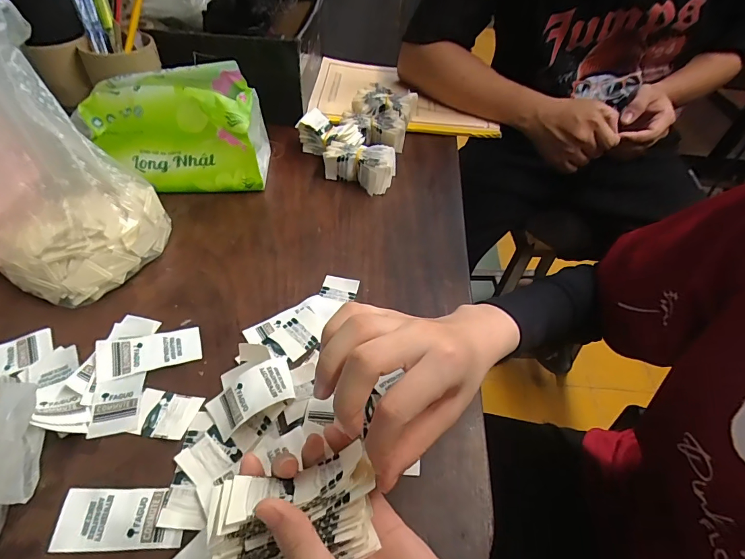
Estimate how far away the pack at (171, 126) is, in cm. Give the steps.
Opposite edges: (72, 121), (263, 121)
True span ≈ 22.7 cm
Span in pixels = 263 − 72 = 191 px
Focal length ≈ 400 px
Distance from the camera = focal length × true span ÷ span in pixels = 400 × 22.7 ÷ 191 = 47.5 cm
